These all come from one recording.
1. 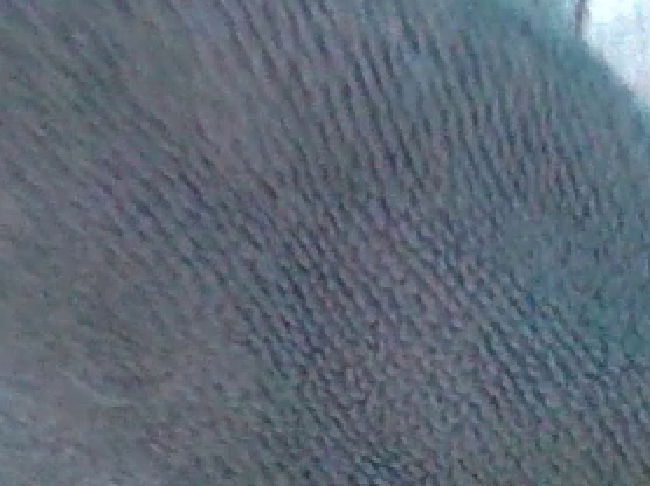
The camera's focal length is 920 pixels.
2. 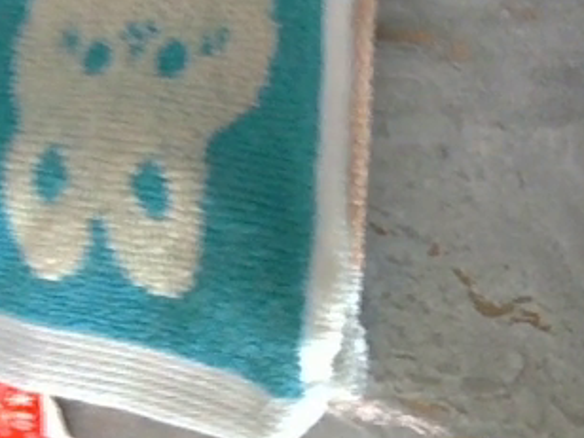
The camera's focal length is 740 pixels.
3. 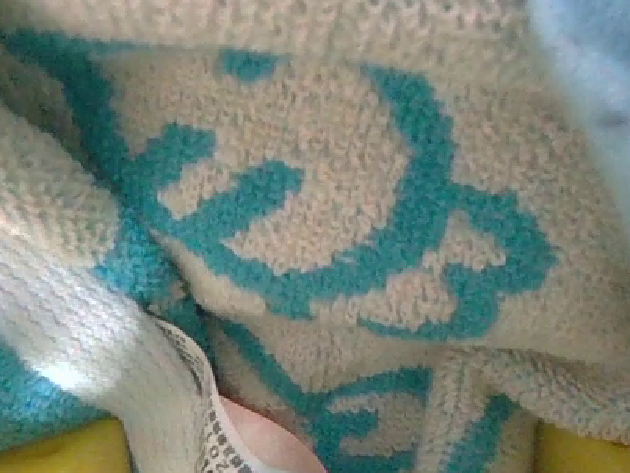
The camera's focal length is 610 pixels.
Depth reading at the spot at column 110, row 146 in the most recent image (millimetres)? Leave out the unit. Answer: 71
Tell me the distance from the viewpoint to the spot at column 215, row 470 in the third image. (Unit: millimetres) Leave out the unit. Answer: 84
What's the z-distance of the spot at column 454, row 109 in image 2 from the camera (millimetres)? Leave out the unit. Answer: 111
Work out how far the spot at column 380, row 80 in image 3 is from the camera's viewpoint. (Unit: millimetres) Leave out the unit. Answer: 64
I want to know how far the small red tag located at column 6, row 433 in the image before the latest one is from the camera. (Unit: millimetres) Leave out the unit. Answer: 142
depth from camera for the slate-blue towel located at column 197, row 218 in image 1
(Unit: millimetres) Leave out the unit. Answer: 73
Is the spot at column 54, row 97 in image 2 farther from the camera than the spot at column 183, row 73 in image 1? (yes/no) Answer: Yes
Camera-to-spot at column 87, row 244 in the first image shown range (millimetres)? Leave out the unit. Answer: 73
